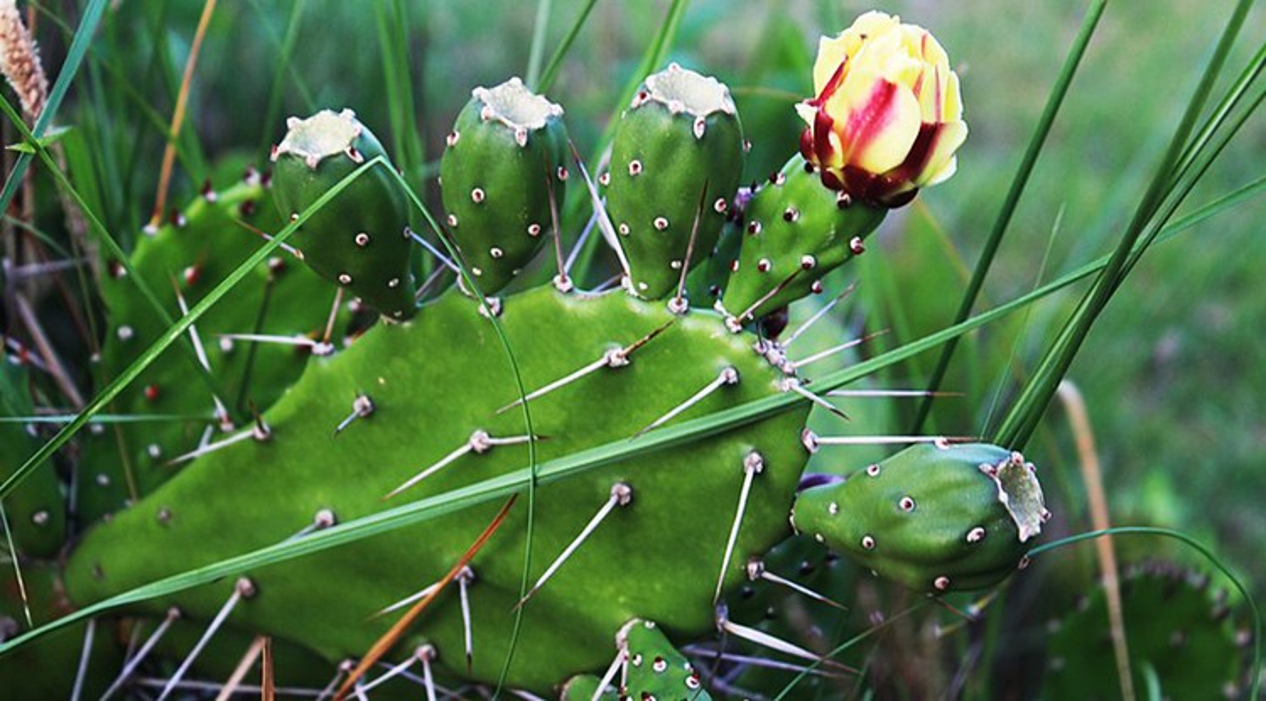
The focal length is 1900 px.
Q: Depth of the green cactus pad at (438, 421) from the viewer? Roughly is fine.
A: 310 mm.
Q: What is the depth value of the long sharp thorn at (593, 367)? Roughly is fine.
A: 294 mm.
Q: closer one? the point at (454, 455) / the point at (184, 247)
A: The point at (454, 455).
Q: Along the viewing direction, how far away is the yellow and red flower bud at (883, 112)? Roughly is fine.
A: 267 mm.
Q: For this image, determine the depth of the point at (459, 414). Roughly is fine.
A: 308 mm.
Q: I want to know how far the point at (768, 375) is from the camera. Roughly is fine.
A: 286 mm.
